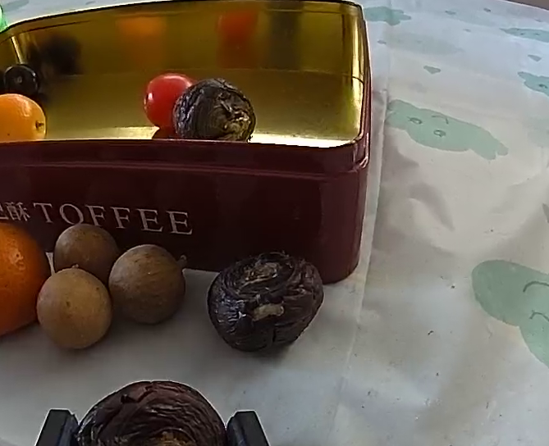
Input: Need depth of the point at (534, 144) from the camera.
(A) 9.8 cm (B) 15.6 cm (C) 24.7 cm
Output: C
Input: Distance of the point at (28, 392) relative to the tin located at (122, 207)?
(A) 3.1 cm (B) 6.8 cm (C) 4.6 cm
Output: B
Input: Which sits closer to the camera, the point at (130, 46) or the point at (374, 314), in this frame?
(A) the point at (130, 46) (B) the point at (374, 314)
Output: B
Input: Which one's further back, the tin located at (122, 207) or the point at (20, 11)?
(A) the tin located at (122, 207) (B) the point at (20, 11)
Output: B
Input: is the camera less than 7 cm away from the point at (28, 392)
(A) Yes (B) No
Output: B
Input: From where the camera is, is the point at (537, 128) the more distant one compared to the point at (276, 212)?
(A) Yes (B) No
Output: A
